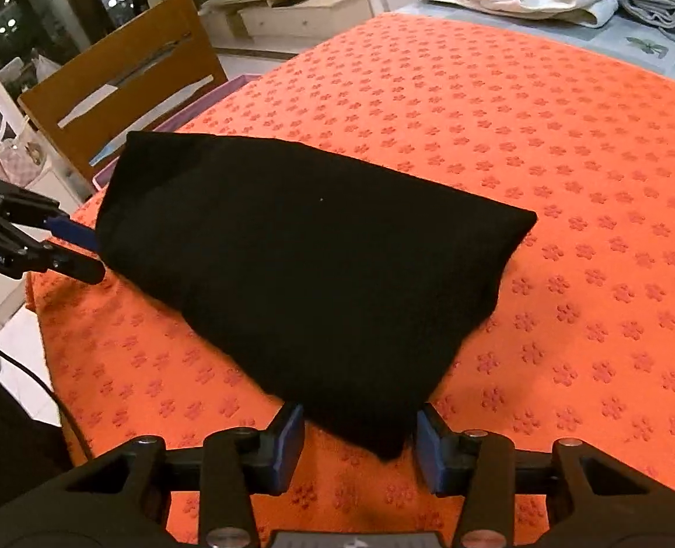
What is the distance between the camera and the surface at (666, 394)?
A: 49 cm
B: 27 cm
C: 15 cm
C
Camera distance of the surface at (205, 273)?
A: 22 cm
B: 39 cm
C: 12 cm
A
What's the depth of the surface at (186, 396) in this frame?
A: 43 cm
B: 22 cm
B
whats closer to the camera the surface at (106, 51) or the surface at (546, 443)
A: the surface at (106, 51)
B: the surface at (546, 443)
B
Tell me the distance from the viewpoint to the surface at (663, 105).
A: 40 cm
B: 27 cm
B
